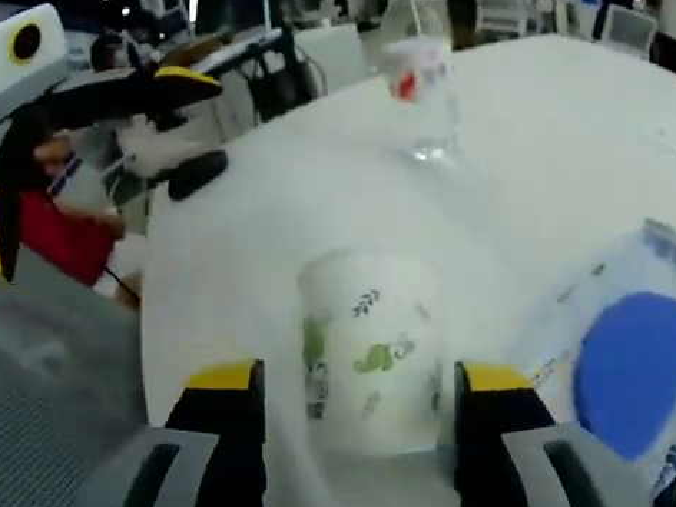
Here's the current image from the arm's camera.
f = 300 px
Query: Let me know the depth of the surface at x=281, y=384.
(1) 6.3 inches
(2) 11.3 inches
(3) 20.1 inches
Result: (1)
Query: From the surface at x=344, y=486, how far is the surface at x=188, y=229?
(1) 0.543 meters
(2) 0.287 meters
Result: (2)
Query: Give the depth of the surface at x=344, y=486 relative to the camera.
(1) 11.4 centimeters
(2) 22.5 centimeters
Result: (1)
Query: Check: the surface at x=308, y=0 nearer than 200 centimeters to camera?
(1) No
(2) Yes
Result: (1)
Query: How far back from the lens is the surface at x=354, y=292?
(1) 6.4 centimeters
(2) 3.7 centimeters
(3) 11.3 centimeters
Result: (3)
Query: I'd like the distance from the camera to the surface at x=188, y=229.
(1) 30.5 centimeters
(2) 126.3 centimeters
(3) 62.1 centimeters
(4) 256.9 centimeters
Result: (1)
